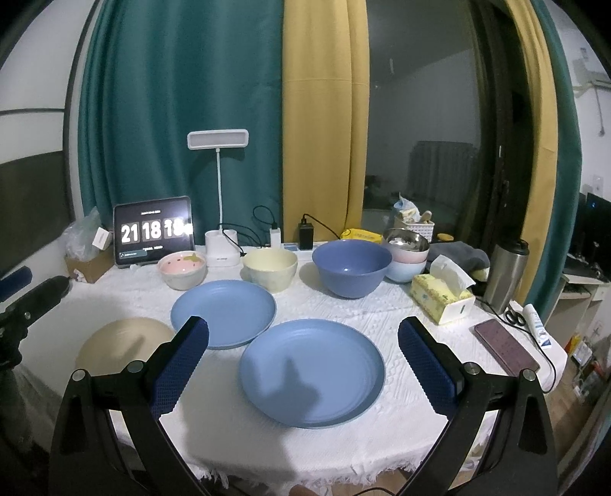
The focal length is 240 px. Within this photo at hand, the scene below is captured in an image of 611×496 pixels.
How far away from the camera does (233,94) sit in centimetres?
51.2

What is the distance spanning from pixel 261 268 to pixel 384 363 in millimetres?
352

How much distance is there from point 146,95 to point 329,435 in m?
0.85

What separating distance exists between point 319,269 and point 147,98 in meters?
0.67

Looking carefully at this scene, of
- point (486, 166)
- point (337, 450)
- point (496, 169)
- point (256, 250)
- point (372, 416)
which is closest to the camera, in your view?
point (337, 450)

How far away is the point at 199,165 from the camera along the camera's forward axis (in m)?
0.59

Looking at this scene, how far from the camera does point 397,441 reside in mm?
191

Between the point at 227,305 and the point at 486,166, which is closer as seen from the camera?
the point at 227,305

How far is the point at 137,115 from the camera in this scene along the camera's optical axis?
47.1 cm

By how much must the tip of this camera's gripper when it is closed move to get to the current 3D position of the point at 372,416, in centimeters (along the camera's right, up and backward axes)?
(8.6, -17.1, -9.9)

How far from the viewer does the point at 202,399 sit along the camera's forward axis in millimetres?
242

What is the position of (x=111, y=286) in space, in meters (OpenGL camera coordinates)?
(-0.474, -0.093, -0.439)

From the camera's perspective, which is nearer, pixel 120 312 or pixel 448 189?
pixel 120 312

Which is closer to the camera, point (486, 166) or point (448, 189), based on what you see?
point (486, 166)

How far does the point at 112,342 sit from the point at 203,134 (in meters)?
0.49

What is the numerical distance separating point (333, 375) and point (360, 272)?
0.29 metres

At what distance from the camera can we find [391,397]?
0.25 metres

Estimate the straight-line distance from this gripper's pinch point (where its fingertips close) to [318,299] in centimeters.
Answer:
35.4

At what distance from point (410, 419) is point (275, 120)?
701 mm

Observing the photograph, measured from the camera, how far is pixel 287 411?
238mm

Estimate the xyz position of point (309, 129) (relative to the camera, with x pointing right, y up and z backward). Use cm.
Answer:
(1.7, 30.4, -54.4)

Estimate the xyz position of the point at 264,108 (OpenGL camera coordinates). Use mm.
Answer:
(-102, 382, -553)

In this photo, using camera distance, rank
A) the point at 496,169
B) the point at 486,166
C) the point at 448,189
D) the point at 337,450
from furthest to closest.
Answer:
1. the point at 448,189
2. the point at 486,166
3. the point at 496,169
4. the point at 337,450

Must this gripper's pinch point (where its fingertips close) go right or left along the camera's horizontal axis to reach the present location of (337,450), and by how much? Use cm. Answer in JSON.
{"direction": "right", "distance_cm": 3.7}

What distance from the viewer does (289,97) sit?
0.51 meters

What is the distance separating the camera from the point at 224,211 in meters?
0.64

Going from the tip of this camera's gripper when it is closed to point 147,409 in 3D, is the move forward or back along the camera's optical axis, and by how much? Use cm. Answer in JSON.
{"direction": "back", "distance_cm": 8.4}
